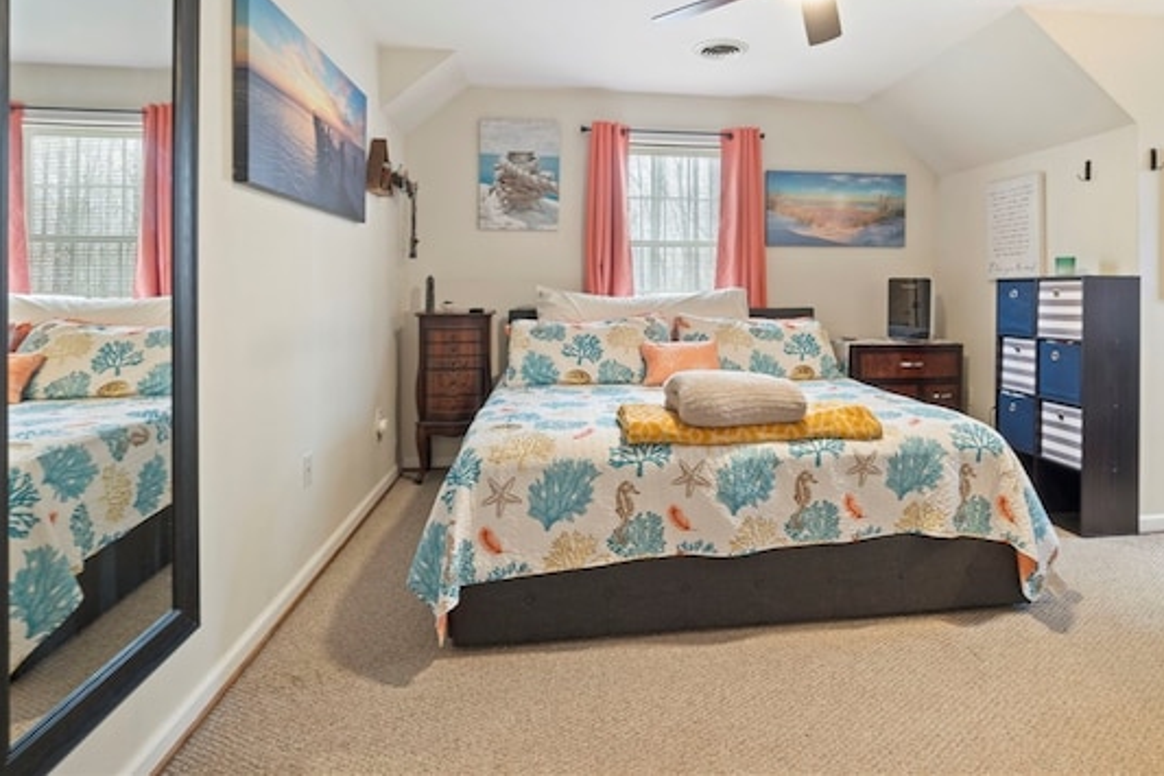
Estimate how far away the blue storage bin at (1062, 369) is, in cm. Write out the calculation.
Edges: (1059, 340), (1059, 403)
Physical size ~ 30.2 cm
Size in the image = 403 - 340 = 63 px
Focal length ~ 640 px
Distance from the camera = focal length * physical size / size in the image = 640 * 30.2 / 63 = 306.8 cm
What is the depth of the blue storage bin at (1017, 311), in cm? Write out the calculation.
Edges: (1017, 279), (1018, 337)
Physical size ~ 30.9 cm
Size in the image = sqrt((1018 - 1017)**2 + (337 - 279)**2) = 58 px
Distance from the camera = focal length * physical size / size in the image = 640 * 30.9 / 58 = 341.0 cm
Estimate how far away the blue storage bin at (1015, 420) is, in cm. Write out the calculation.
Edges: (1019, 394), (1019, 453)
Physical size ~ 31.4 cm
Size in the image = 453 - 394 = 59 px
Distance from the camera = focal length * physical size / size in the image = 640 * 31.4 / 59 = 340.6 cm
